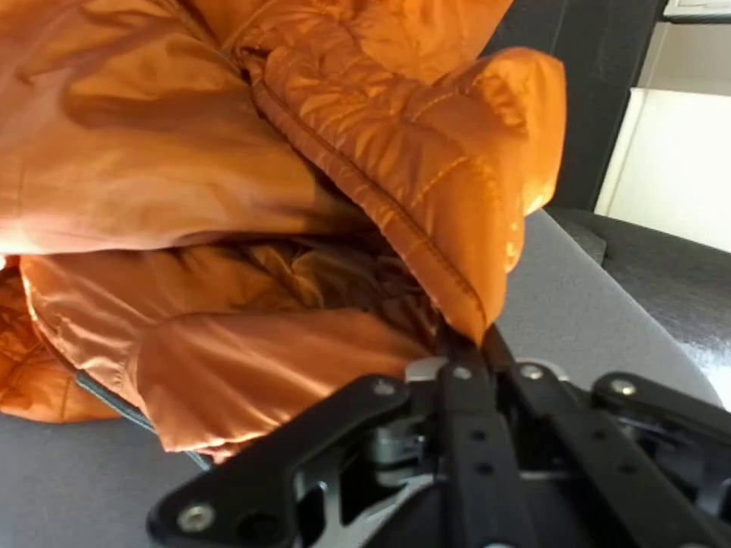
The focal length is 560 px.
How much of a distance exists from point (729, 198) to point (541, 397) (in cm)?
116.3

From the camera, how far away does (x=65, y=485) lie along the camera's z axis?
0.40 metres

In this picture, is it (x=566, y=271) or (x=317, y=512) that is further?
(x=566, y=271)

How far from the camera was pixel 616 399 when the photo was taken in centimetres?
11.7

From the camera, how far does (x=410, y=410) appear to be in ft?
0.40

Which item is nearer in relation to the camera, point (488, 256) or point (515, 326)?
point (488, 256)

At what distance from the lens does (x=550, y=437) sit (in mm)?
104

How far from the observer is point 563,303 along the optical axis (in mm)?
498

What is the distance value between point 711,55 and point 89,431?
129.6cm

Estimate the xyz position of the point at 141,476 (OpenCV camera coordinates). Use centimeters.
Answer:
(-16.4, 14.8, 40.9)

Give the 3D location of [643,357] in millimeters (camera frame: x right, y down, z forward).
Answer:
(242, 73, 485)

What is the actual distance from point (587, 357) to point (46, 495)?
433mm

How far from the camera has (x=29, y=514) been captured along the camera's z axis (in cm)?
39.2

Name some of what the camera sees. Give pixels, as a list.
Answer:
- puffy orange-brown jacket [166, 144]

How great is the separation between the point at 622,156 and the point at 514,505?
1.33 metres

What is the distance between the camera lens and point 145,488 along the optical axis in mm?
405

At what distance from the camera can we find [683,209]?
1139 millimetres

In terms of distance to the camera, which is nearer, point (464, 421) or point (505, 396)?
point (464, 421)
